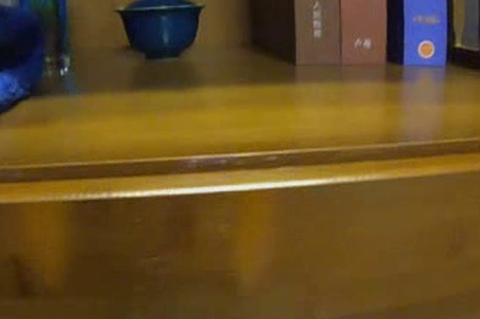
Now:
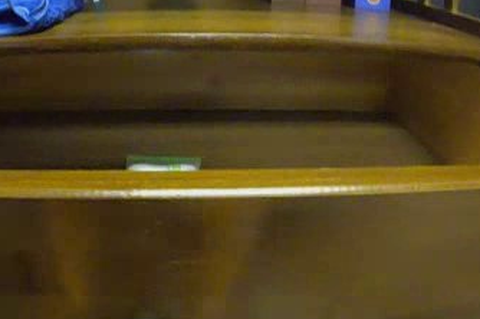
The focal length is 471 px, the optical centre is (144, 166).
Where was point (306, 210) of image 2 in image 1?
moved
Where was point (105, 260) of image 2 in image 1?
moved
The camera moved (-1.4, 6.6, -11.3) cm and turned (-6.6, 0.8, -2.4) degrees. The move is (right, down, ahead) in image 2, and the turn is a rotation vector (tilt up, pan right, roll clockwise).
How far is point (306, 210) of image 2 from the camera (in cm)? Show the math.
Same point in image 1: it moved, so can't triangulate
Estimated depth ≈ 12.6 cm
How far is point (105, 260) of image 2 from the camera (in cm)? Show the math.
Same point in image 1: it moved, so can't triangulate
Estimated depth ≈ 13.6 cm
